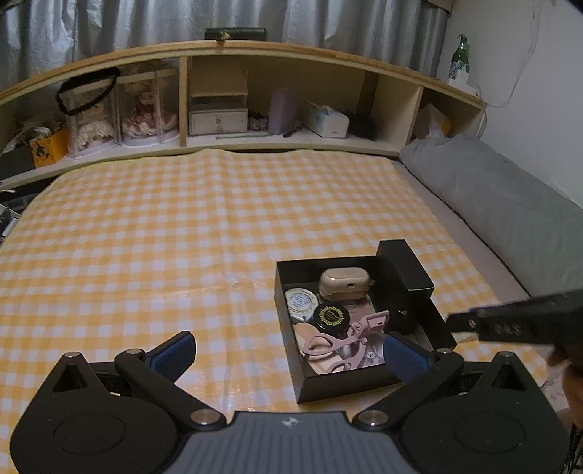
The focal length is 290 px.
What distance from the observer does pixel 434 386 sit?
67 mm

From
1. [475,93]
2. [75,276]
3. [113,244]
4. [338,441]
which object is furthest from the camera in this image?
[475,93]

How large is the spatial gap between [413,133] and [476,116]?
11.15 inches

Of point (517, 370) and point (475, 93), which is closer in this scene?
point (517, 370)

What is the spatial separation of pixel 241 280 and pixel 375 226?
30.3cm

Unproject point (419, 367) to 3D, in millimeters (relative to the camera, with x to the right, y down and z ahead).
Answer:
(51, 50, 95)

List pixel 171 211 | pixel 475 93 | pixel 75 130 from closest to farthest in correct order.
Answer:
pixel 171 211
pixel 75 130
pixel 475 93

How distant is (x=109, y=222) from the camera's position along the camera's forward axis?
0.461 m

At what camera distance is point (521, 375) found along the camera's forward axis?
0.206 feet

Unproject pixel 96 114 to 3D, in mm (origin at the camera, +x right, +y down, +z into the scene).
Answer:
(-545, -363, 612)

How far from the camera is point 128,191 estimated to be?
542 mm

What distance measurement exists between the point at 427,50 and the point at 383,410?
1.373 m

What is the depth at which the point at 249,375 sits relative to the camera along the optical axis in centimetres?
30.2

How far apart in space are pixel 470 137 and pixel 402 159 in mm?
314

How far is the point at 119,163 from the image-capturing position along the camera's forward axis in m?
0.619

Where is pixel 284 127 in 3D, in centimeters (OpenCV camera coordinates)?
(-2.2, -33.4, 82.0)

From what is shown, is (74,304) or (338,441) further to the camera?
(74,304)

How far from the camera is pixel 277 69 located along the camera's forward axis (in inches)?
32.59

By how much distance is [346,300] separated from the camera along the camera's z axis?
38.7 centimetres

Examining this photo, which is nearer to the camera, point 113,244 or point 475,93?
point 113,244

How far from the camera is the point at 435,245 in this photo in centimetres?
55.4

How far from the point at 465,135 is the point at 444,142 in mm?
172

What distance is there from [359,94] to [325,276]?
34.26 inches
